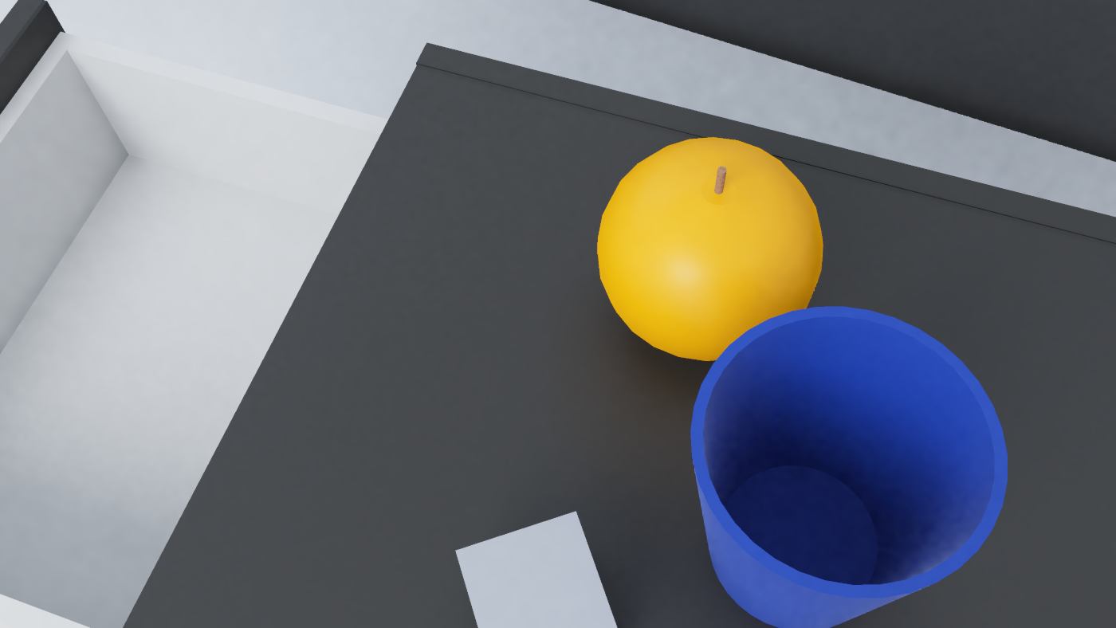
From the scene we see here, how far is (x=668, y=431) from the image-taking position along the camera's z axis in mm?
360

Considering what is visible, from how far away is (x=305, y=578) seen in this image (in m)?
0.340

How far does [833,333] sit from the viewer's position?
0.295 m

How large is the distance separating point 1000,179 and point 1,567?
2.176 ft

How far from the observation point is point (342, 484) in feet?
1.162

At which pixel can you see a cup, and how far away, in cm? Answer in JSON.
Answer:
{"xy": [842, 465], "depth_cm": 34.0}

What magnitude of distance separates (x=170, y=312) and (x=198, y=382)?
0.126 ft

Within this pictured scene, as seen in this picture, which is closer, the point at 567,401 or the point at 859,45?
the point at 567,401

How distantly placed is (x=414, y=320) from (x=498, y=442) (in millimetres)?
53

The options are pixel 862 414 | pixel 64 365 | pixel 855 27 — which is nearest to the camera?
pixel 862 414

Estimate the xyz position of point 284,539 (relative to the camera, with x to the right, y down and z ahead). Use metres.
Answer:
(-0.083, 0.068, 0.346)

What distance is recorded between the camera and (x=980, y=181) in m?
0.801

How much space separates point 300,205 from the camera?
531 millimetres

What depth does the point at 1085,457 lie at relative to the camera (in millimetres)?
352

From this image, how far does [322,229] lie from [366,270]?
0.462ft

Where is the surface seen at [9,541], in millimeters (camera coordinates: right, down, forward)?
(-219, 91, 456)

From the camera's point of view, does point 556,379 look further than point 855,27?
No

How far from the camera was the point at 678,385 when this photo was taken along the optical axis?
36.8cm
